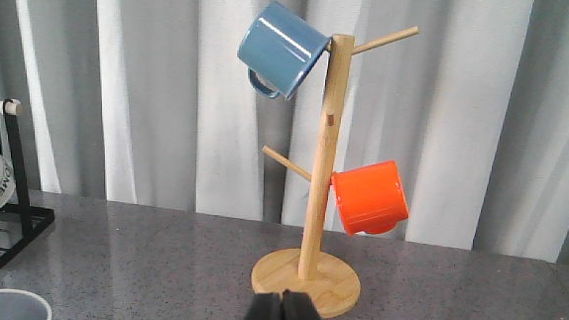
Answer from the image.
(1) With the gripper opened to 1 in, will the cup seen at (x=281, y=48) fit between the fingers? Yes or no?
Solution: no
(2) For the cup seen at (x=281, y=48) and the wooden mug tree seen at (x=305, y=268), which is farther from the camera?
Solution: the wooden mug tree
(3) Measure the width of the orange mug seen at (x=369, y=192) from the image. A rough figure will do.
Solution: 7 cm
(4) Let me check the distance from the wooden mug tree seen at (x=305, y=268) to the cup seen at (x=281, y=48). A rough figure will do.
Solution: 25 cm
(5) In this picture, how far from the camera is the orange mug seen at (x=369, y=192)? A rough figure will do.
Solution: 50 cm
